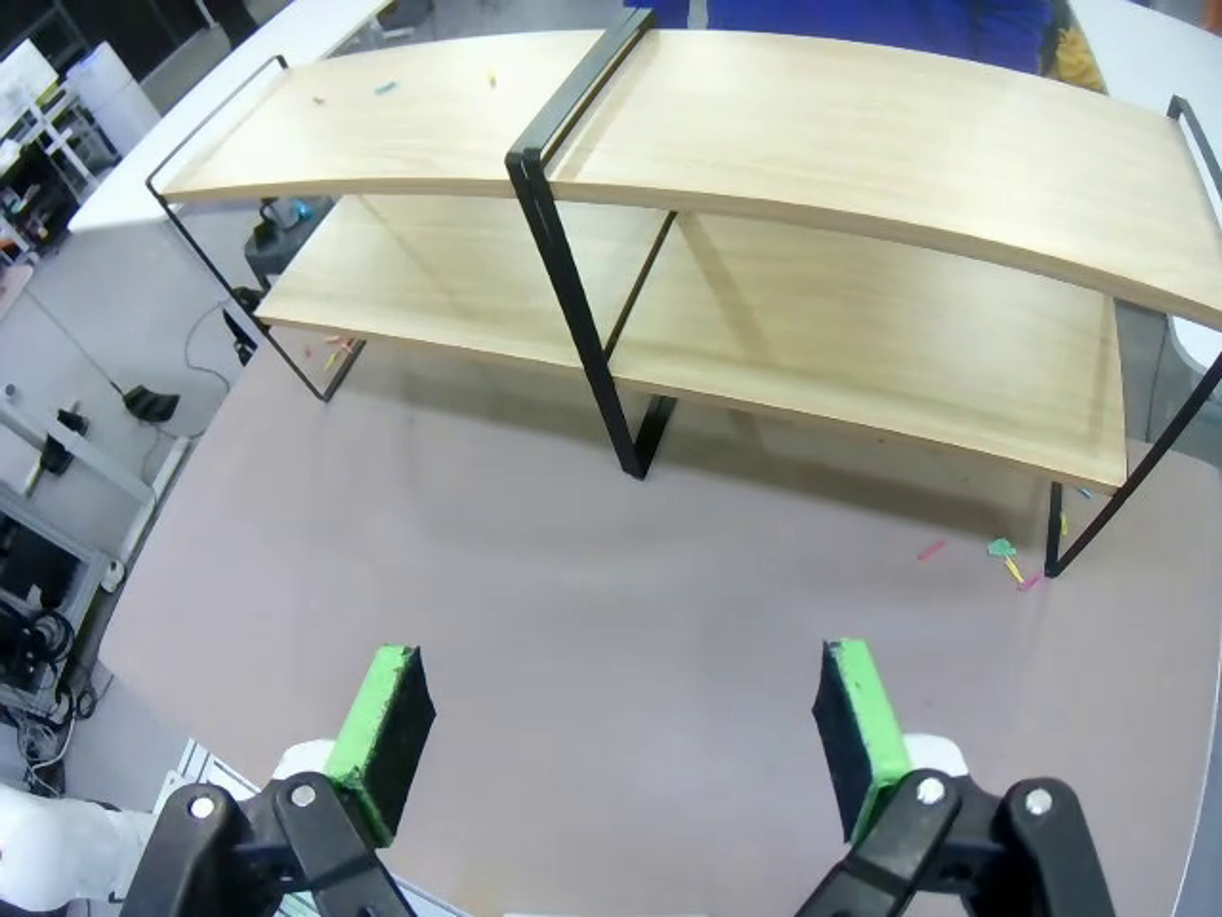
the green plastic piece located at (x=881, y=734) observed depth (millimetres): 108
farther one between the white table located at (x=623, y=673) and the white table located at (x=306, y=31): white table located at (x=306, y=31)
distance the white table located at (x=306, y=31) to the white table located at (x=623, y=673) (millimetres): 1943
